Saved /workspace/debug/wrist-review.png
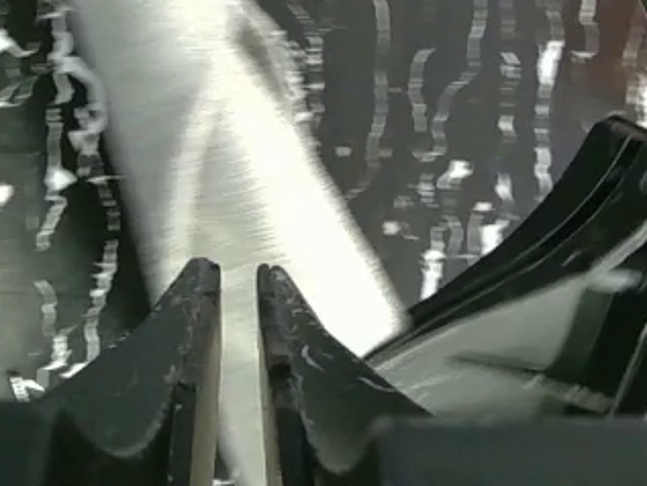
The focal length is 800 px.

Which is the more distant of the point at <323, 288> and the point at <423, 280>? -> the point at <423, 280>
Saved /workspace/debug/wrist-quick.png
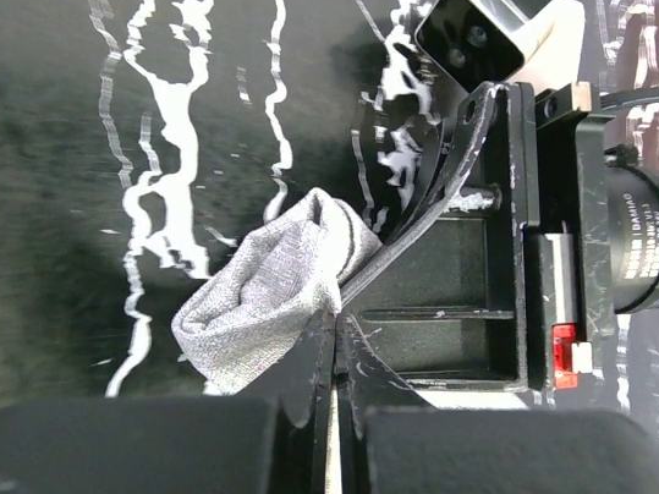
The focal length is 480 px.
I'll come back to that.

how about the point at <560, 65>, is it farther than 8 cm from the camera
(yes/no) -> yes
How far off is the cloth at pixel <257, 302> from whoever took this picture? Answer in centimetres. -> 14 cm
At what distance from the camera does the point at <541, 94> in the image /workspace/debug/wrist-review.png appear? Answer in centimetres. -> 46 cm
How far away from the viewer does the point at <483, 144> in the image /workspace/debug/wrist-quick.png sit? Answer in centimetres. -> 15 cm
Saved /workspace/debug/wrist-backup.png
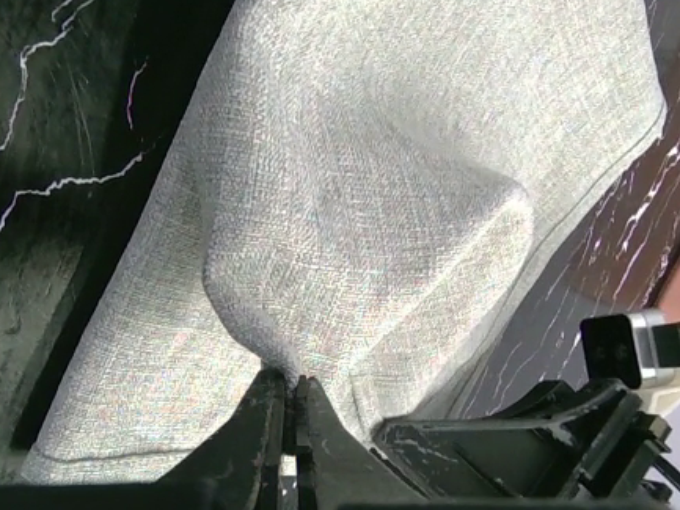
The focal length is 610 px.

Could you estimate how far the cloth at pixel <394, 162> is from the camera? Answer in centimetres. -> 18 cm
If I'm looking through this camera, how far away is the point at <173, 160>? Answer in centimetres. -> 16 cm
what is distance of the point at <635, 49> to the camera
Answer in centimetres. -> 29 cm
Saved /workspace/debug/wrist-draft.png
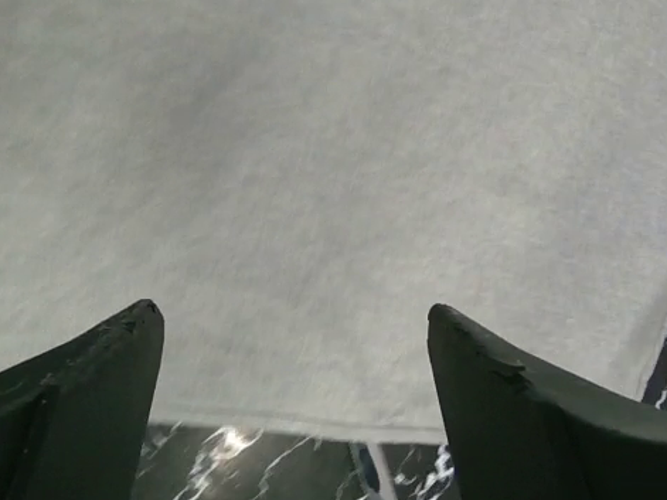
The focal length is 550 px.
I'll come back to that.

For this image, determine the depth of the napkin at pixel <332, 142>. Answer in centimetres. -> 29 cm
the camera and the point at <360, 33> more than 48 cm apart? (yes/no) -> no
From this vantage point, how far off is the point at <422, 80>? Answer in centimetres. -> 30 cm
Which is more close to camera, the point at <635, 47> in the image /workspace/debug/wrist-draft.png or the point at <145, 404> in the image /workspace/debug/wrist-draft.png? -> the point at <145, 404> in the image /workspace/debug/wrist-draft.png
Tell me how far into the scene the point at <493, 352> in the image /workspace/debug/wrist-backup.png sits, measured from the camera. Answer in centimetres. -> 37 cm
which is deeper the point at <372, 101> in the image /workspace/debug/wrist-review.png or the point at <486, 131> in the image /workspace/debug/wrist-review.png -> the point at <486, 131> in the image /workspace/debug/wrist-review.png
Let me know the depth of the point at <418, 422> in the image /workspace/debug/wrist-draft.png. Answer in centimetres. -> 36 cm
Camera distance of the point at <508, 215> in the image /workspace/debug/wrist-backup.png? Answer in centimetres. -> 19 cm
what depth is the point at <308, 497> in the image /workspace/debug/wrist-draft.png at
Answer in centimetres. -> 34 cm
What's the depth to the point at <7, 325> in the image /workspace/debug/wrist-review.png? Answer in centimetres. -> 26 cm
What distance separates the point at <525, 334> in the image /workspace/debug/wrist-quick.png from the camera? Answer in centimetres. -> 14 cm
